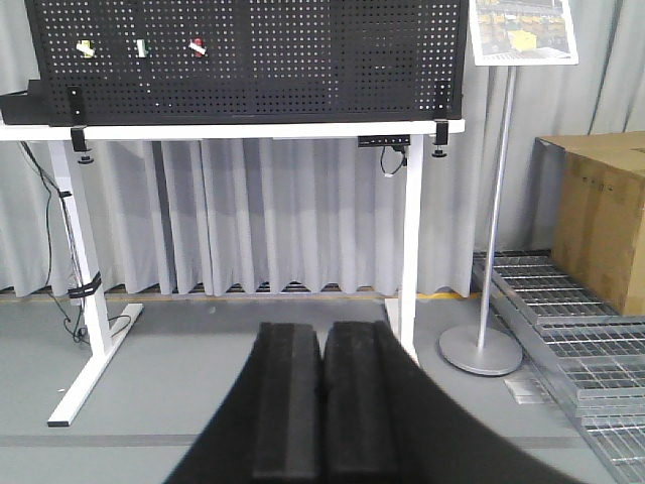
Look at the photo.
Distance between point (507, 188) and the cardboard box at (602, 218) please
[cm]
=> 53.1 centimeters
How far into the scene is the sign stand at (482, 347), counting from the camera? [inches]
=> 68.8 inches
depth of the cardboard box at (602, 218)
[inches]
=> 65.0 inches
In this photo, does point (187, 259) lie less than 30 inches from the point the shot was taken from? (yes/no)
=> no
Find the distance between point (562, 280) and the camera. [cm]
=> 185.6 centimeters
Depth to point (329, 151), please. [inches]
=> 77.2 inches
